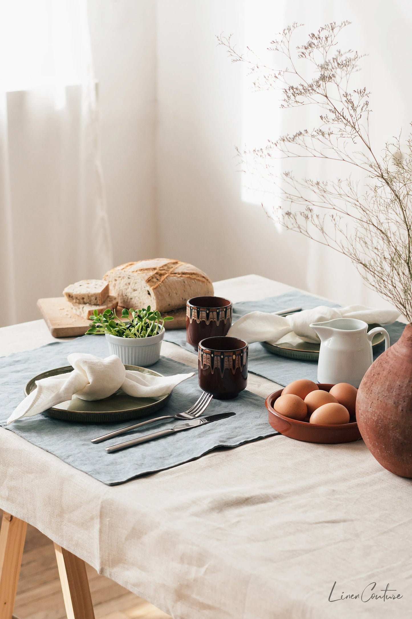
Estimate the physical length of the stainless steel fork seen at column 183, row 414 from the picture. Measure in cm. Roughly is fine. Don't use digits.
nineteen centimetres
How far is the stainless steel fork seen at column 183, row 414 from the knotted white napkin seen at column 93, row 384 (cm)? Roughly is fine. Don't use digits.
fourteen centimetres
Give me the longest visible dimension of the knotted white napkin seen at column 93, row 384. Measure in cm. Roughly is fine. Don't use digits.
twenty-seven centimetres
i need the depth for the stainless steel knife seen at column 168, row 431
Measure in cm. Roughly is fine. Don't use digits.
one hundred thirty-four centimetres
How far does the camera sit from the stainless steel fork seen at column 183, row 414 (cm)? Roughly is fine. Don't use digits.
one hundred thirty-nine centimetres
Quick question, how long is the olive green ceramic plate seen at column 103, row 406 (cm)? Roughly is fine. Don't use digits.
twenty centimetres
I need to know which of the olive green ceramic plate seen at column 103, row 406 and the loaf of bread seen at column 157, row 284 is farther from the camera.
the loaf of bread
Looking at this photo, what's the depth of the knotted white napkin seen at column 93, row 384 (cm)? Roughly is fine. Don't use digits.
one hundred forty centimetres
